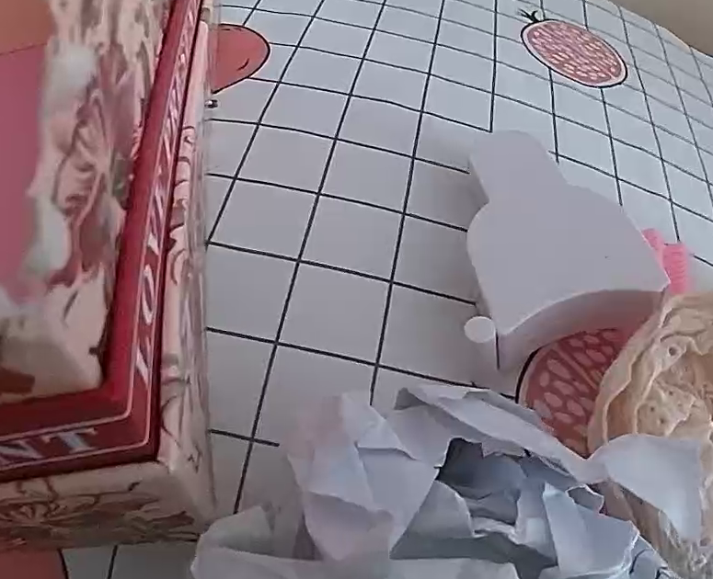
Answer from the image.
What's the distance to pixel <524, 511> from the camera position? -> approximately 8.3 centimeters
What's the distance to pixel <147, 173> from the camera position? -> approximately 7.3 centimeters
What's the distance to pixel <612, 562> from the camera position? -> approximately 7.9 centimeters
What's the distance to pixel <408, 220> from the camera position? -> approximately 19.4 centimeters
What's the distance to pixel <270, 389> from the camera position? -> approximately 15.3 centimeters
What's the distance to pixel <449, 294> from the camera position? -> approximately 17.9 centimeters
